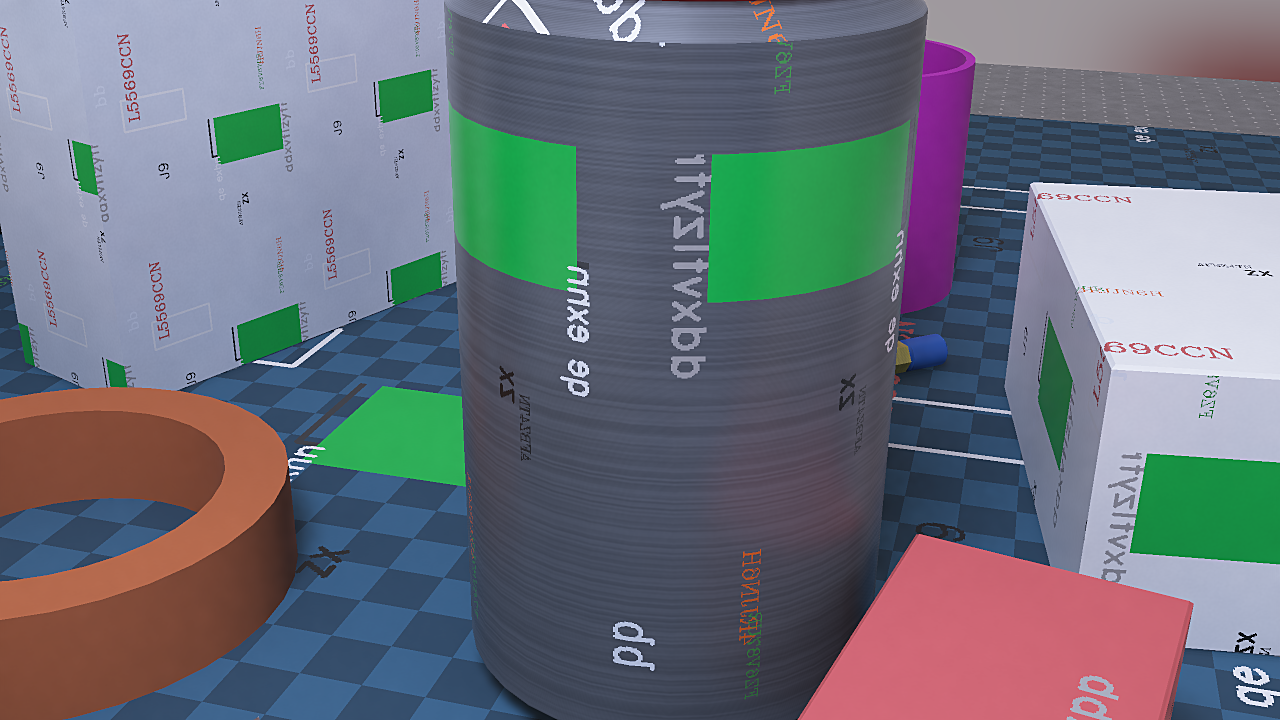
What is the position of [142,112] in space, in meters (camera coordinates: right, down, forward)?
(-0.132, -0.066, 0.367)

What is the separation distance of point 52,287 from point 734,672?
0.810 ft

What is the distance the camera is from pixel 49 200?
0.378 metres

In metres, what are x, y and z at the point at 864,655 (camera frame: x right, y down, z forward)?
(0.036, 0.048, 0.224)

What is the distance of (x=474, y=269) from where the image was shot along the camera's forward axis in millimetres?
236

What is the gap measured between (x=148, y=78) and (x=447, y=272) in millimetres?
137

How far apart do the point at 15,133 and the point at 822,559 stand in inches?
10.29

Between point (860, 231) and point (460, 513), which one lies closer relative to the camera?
point (860, 231)

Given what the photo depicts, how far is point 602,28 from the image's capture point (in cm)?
20.3

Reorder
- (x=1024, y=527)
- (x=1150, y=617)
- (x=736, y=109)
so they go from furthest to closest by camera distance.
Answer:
(x=1024, y=527)
(x=1150, y=617)
(x=736, y=109)

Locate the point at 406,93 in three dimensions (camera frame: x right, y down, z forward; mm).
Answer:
(-75, -85, 443)

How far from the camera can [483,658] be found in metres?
0.271

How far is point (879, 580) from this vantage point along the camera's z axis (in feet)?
1.021

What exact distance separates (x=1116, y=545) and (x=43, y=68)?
28.7 cm

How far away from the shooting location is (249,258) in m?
0.408

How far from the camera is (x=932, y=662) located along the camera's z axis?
0.223 metres

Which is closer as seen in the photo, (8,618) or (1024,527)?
(8,618)

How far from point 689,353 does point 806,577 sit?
2.02 inches

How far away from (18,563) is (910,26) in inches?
9.05

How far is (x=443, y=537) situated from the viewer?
0.327m

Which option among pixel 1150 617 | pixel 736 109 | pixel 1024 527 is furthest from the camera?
pixel 1024 527

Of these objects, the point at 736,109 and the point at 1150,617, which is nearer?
the point at 736,109

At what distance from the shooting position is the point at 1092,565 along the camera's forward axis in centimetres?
28.3
